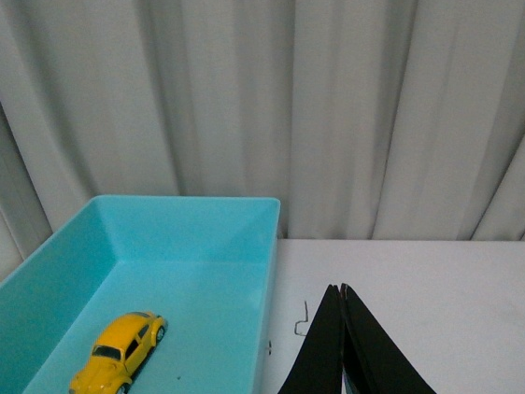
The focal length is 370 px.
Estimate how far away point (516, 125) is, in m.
0.48
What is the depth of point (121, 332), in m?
0.36
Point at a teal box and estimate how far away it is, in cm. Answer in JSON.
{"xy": [190, 260], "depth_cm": 52.0}
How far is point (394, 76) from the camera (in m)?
0.44
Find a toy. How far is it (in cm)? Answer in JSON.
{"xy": [121, 348], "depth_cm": 34.4}
